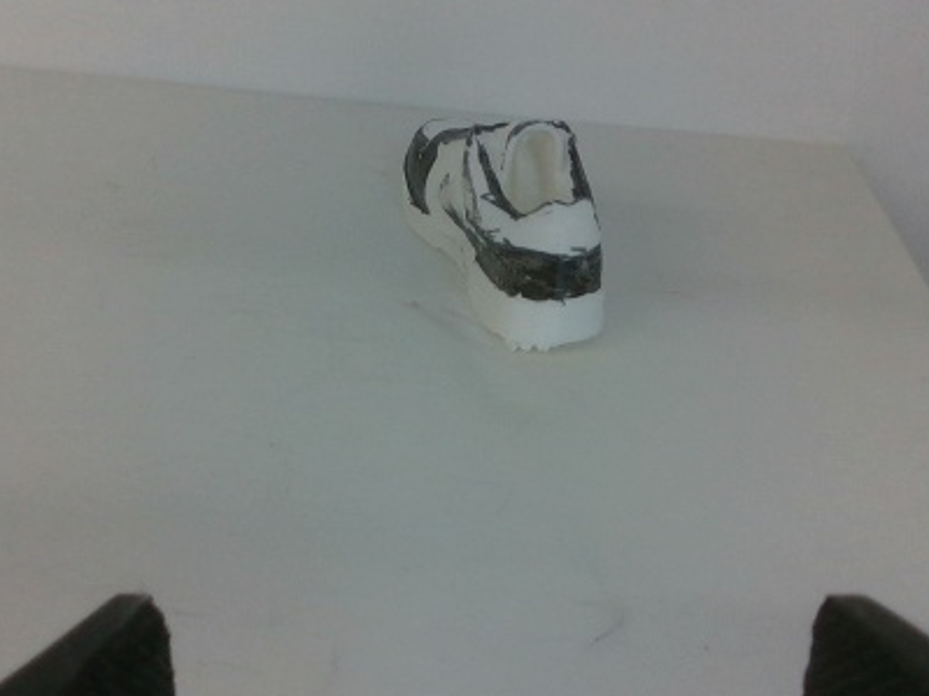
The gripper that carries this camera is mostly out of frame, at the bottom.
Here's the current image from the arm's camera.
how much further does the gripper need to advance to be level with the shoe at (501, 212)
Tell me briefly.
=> Close to 29.1 cm.
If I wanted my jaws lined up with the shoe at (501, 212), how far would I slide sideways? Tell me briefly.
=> For the shoe at (501, 212): 1.6 cm to the right.
